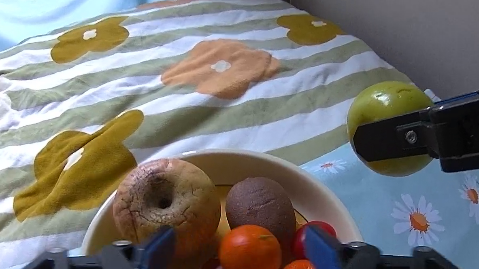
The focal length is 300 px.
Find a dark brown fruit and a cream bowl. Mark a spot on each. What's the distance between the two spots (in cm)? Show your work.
Dark brown fruit: at (258, 205), depth ≈ 20.9 cm
Cream bowl: at (310, 195), depth ≈ 23.3 cm
Offset in the image plane ≈ 4.3 cm
Depth offset = 23.3 - 20.9 = 2.4 cm
Straight-line distance = sqrt(offset in the image plane^2 + depth offset^2) = sqrt(4.3^2 + 2.4^2) = 4.9 cm
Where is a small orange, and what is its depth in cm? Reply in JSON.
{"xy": [250, 253], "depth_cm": 17.1}
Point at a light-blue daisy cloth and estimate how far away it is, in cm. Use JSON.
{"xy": [446, 218], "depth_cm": 24.9}
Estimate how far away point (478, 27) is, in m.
0.556
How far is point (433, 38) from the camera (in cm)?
71.5
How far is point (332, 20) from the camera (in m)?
1.093
